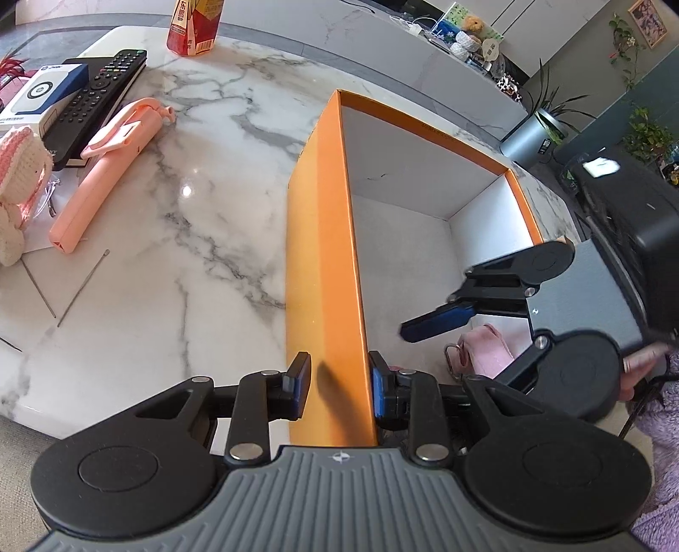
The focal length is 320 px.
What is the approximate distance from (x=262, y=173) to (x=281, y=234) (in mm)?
74

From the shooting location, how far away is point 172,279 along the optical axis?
0.724ft

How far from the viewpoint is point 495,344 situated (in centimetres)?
24.7

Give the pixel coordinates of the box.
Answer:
[325, 255]

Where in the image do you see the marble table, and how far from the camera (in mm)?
(187, 191), 255 mm

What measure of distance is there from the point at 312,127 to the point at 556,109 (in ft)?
6.920

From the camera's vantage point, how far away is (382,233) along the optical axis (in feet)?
1.078

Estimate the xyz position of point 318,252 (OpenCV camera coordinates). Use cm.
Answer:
(-1.2, -1.9, 18.7)

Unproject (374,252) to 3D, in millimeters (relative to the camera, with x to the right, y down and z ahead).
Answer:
(35, -33, 315)

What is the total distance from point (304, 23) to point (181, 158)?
1.492 metres

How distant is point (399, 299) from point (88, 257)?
28.4 cm

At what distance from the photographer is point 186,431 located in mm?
62

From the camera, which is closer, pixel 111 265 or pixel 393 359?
pixel 111 265

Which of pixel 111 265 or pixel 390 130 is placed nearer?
pixel 111 265

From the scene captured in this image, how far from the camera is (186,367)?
0.200 m

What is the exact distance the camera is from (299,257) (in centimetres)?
22.6

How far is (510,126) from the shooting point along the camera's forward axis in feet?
5.577

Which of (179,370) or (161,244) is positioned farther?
(161,244)

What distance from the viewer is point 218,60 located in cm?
35.4
